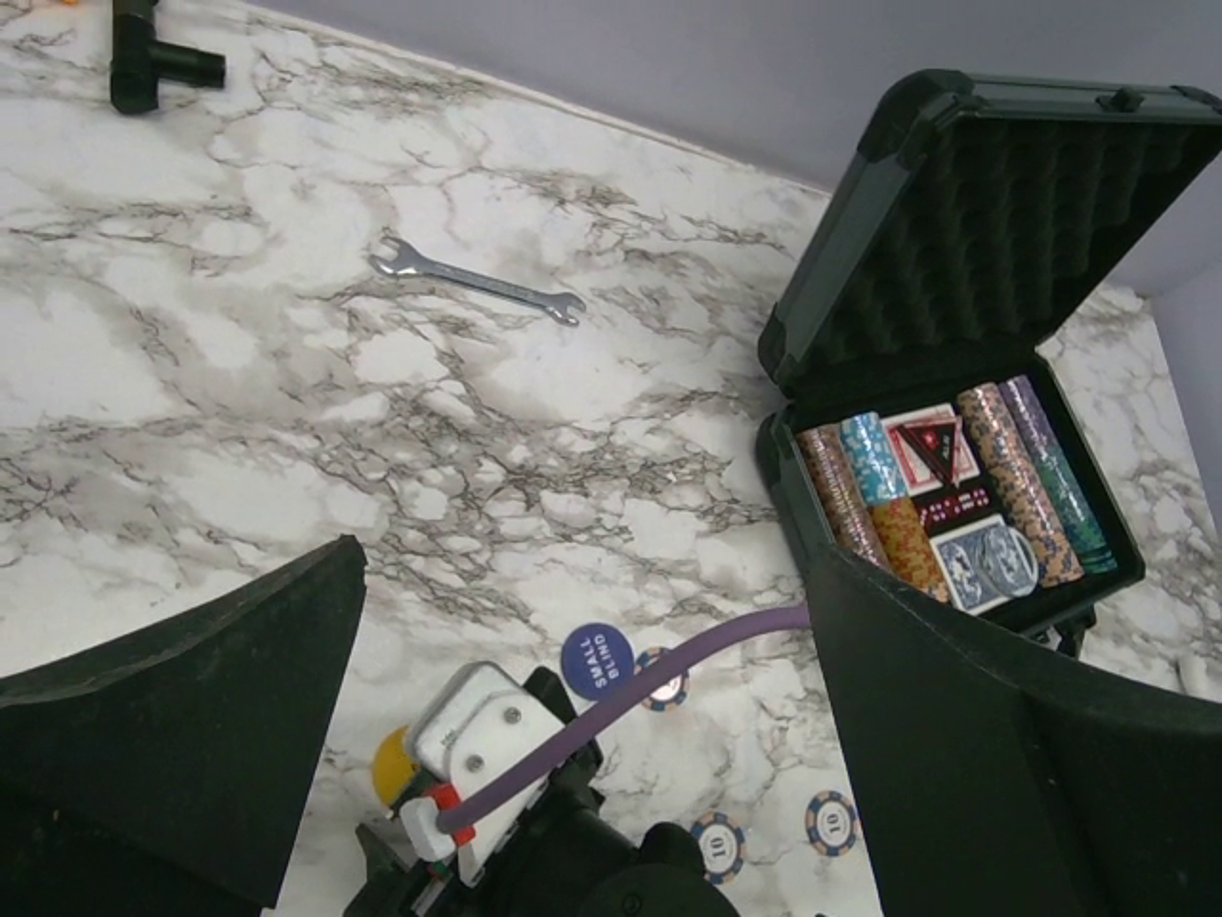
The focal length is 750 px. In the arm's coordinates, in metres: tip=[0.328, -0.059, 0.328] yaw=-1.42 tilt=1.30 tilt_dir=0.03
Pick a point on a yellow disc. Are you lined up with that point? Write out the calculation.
Yellow disc: pixel (392, 768)
Where the gripper would land, going straight down: (383, 703)
Gap right in the image: about 0.007 m
Gap up in the image: about -0.033 m
Image right, in the arm's axes = (cos(yaw), sin(yaw)) = (cos(-1.42), sin(-1.42)) = (0.150, -0.989)
Image up, in the arm's axes = (-sin(yaw), cos(yaw)) = (0.989, 0.150)
Move = gap right * image right + gap up * image up = 0.007 * (0.150, -0.989) + (-0.033) * (0.989, 0.150) = (-0.032, -0.012) m
Goal = tip + move = (0.328, -0.059) + (-0.032, -0.012) = (0.296, -0.071) m
Length of the move = sqrt((-0.032)^2 + (-0.012)^2) = 0.034 m
Lined up (within 0.02 m)? 0.034 >= 0.02, so no
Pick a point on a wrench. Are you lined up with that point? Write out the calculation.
Wrench: pixel (409, 262)
Where the gripper would land, going straight down: (383, 703)
Gap right in the image: about -0.017 m (measured in the arm's xy plane; from this camera angle, the point appears right of the landing spot)
Gap up in the image: about 0.286 m
Image right, in the arm's axes = (cos(yaw), sin(yaw)) = (cos(-1.42), sin(-1.42)) = (0.150, -0.989)
Image up, in the arm's axes = (-sin(yaw), cos(yaw)) = (0.989, 0.150)
Move = gap right * image right + gap up * image up = -0.017 * (0.150, -0.989) + 0.286 * (0.989, 0.150) = (0.280, 0.060) m
Goal = tip + move = (0.328, -0.059) + (0.280, 0.060) = (0.608, 0.001) m
Length of the move = sqrt(0.280^2 + 0.060^2) = 0.286 m
Lined up (within 0.02 m)? 0.286 >= 0.02, so no
